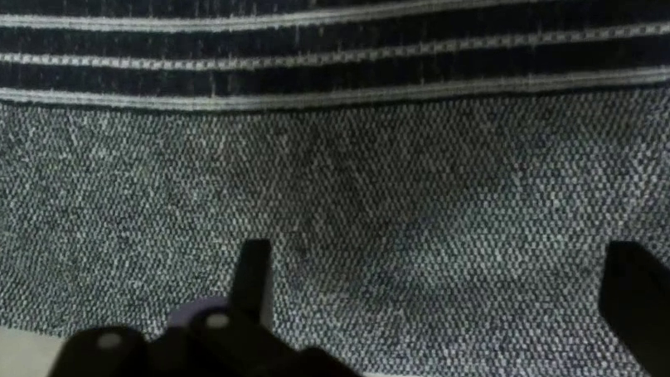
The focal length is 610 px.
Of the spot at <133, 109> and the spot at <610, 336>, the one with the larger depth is the spot at <133, 109>.
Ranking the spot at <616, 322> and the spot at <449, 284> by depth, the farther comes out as the spot at <449, 284>.
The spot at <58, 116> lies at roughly 329 mm from the camera.
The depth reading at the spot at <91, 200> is 330 mm.
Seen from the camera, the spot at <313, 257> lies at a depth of 304 mm.
